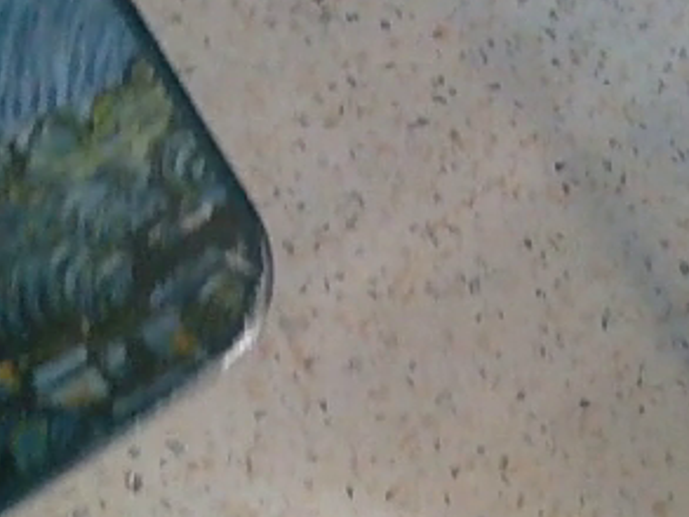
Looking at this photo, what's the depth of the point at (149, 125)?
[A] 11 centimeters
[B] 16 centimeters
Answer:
A
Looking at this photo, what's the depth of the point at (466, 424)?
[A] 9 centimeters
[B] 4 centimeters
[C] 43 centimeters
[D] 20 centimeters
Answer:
D
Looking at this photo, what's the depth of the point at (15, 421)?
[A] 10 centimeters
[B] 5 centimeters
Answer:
A
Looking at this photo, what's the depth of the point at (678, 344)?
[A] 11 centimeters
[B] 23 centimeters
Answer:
B
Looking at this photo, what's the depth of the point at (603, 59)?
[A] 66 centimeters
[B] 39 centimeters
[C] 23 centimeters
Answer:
C
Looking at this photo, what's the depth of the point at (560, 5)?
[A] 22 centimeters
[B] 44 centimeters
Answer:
A
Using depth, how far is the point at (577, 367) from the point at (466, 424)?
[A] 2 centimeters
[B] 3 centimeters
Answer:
B
